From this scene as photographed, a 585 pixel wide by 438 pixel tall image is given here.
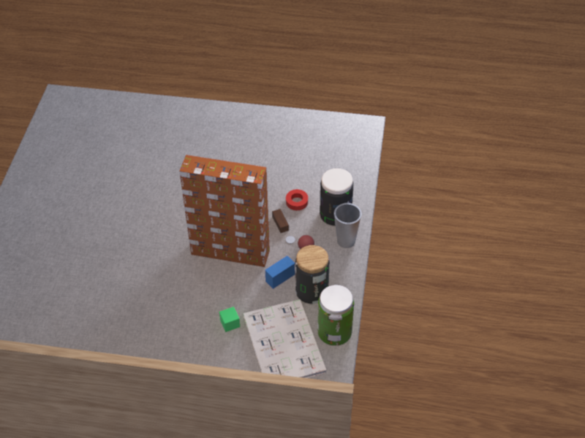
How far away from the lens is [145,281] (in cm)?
237.0

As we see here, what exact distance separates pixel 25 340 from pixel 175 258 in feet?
1.359

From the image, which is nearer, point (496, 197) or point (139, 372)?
point (139, 372)

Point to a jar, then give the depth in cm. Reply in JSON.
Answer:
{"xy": [335, 315], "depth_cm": 215.0}

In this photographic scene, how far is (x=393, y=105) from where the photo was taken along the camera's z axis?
4.059m

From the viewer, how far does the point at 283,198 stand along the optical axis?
254.4cm

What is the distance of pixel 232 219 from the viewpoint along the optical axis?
7.470 ft

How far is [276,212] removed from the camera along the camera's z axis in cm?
248.3

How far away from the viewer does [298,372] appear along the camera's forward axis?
2182mm

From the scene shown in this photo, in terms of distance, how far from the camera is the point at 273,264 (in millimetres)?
2341

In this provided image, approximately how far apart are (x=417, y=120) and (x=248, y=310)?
1.907 m

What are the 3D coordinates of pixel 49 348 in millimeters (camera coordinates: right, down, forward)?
(-463, 247, 1819)

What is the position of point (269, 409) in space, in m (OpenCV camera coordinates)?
(-0.044, 0.367, 1.844)

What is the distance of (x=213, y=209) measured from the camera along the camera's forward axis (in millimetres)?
2263

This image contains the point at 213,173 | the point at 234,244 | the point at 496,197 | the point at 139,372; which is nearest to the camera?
the point at 139,372

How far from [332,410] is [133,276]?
0.771 meters

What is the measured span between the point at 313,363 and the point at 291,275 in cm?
26.3

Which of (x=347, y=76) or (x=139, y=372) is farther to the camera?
(x=347, y=76)
